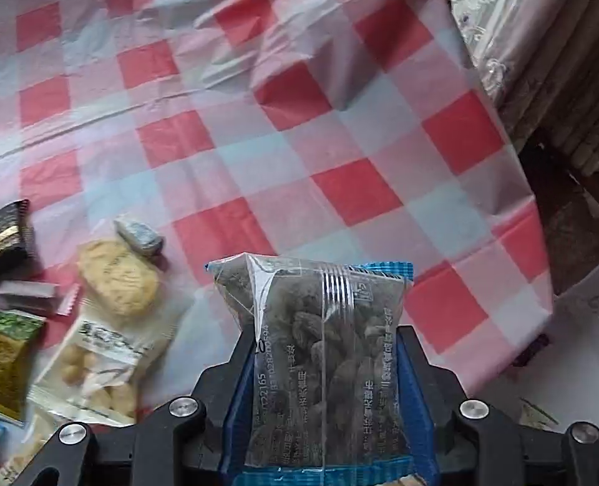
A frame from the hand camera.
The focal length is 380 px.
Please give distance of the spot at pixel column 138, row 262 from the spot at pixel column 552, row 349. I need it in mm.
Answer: The distance is about 461 mm.
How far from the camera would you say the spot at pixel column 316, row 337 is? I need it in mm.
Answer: Close to 105 mm.
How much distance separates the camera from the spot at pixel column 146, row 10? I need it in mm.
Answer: The depth is 346 mm.
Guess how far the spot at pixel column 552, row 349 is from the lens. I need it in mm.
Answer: It's roughly 390 mm from the lens.
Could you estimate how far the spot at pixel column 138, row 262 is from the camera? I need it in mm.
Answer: It's about 219 mm away.
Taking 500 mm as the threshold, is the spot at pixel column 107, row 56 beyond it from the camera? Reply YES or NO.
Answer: NO
